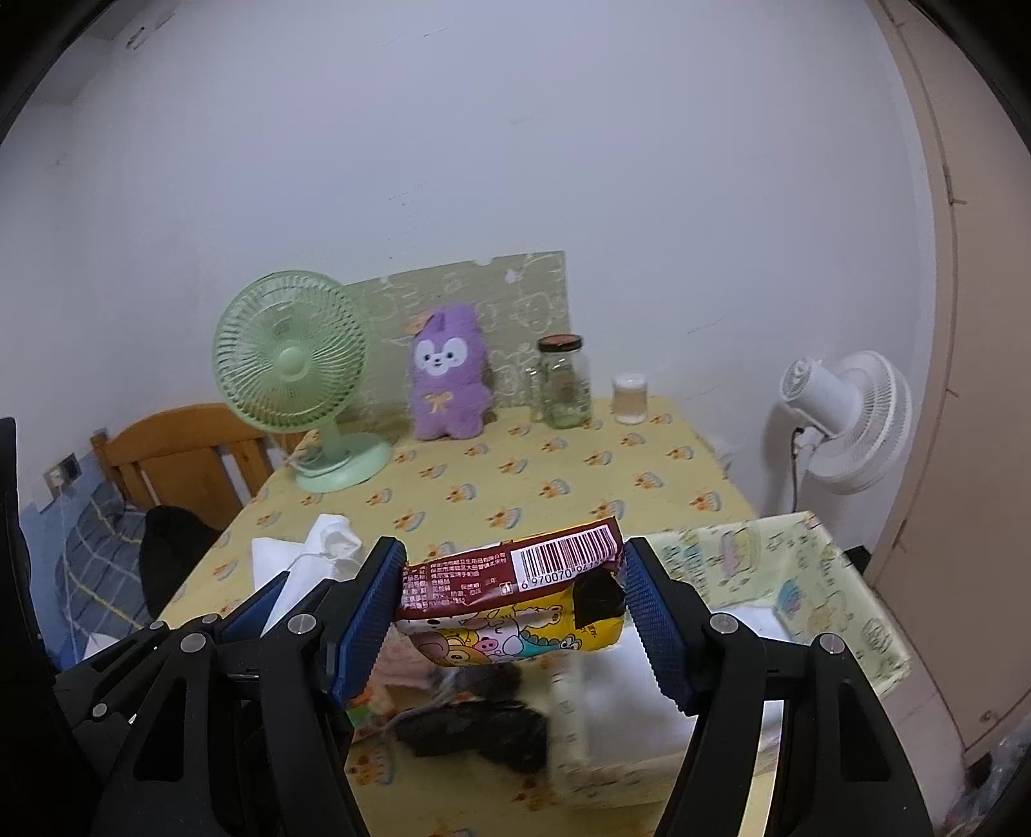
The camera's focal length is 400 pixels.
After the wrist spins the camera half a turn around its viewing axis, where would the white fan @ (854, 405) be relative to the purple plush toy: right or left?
left
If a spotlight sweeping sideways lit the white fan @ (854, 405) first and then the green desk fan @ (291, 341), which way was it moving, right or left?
left
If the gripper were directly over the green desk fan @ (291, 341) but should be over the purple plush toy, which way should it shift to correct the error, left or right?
right
